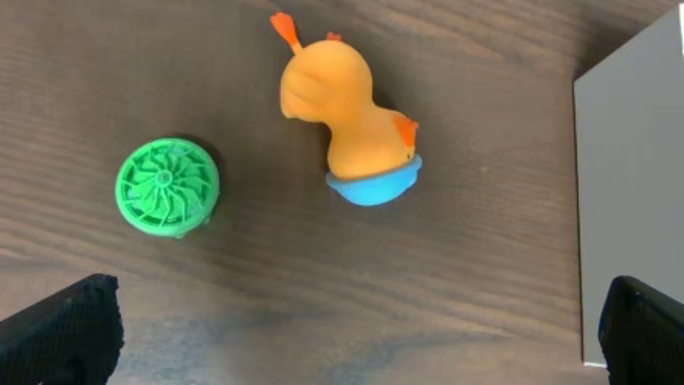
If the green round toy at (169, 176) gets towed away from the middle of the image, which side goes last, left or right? right
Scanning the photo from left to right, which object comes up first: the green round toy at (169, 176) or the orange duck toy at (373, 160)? the green round toy
